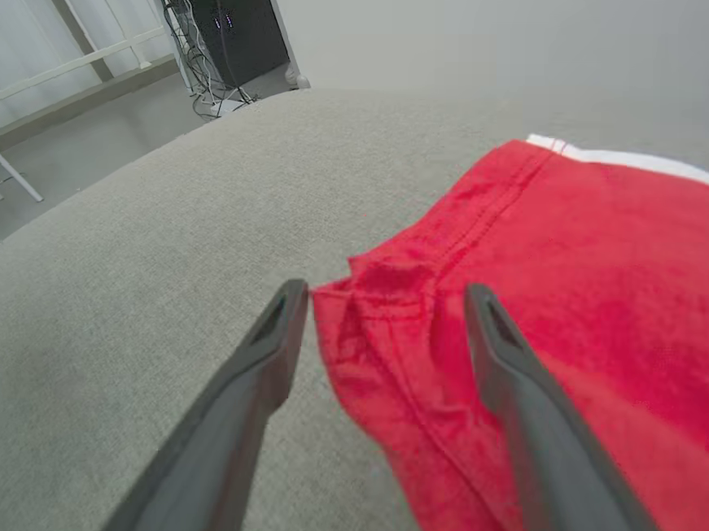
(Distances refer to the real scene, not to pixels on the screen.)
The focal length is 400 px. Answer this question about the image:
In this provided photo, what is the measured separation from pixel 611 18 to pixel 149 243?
1.904ft

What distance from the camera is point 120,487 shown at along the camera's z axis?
0.523 feet

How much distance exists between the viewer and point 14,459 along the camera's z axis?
19.2cm

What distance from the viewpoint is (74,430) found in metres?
0.191

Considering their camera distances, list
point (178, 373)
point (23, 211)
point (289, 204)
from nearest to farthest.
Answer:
point (178, 373) → point (289, 204) → point (23, 211)

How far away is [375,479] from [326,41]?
94.7cm

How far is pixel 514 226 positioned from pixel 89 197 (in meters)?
0.408

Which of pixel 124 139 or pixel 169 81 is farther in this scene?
pixel 169 81

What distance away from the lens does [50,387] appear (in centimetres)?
21.9

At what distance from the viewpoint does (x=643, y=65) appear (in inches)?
18.32

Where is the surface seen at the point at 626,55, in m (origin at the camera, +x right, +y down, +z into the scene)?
(0.350, -0.272, 0.474)

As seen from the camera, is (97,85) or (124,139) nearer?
(124,139)

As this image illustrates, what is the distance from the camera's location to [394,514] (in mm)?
121

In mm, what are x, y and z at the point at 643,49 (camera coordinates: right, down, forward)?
(360, -272, 456)

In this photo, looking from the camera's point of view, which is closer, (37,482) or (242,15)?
(37,482)

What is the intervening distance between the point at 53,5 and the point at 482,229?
3.478 metres

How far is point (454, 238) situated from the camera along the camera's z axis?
0.456 ft

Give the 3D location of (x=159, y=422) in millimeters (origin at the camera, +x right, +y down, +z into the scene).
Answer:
(-83, 67, 175)

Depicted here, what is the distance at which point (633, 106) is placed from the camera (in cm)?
50.0

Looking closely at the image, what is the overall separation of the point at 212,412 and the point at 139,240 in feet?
0.886

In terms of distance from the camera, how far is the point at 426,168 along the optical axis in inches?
10.65

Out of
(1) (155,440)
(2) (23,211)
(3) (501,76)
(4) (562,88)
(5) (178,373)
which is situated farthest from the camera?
(2) (23,211)

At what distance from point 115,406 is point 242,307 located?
7.2cm
